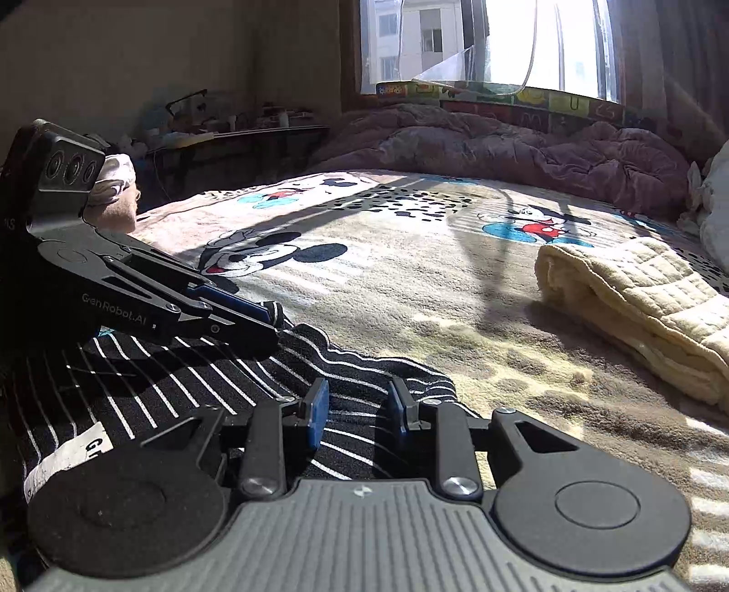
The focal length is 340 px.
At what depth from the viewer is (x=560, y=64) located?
1.009 metres

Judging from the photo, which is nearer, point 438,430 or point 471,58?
point 438,430

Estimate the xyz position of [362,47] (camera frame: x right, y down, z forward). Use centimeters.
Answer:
(1.5, -144.9, 147.9)

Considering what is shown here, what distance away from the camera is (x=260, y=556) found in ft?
0.125

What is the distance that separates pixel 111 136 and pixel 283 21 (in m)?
1.323

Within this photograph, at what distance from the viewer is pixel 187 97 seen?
1.500 m

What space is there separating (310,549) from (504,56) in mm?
1805

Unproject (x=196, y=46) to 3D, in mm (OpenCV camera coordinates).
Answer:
(-984, -1571, 1405)

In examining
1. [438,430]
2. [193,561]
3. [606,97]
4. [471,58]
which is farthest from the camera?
[471,58]

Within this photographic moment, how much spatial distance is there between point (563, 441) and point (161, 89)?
2.130m

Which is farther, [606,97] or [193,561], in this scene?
[606,97]

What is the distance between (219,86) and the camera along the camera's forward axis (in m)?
1.653

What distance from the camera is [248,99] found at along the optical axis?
185.6 cm

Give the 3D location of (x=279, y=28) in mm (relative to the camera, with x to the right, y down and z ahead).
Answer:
(-532, -1851, 1634)

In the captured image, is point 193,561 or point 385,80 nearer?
point 193,561

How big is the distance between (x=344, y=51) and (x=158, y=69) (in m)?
1.070

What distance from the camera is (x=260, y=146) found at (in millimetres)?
1632

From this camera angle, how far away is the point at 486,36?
1190mm

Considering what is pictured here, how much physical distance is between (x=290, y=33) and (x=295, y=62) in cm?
23.7

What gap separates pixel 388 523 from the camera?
4.7 centimetres

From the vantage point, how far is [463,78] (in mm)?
1324

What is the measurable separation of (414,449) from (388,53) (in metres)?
1.990

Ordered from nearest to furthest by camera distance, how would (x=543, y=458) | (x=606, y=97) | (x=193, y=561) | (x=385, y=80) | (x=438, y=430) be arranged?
1. (x=193, y=561)
2. (x=543, y=458)
3. (x=438, y=430)
4. (x=606, y=97)
5. (x=385, y=80)
